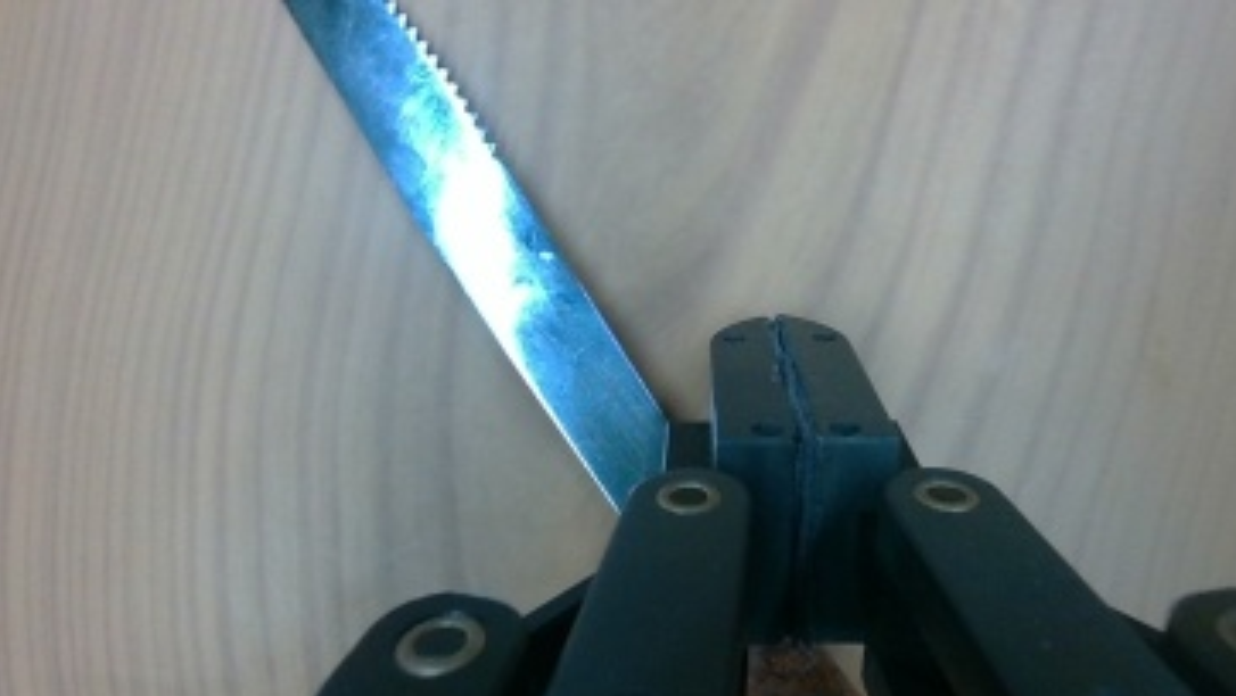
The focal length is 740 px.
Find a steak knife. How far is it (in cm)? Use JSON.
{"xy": [493, 223], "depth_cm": 10.9}
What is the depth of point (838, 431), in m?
0.081
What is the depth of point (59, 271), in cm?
11.2
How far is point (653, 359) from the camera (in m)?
0.111
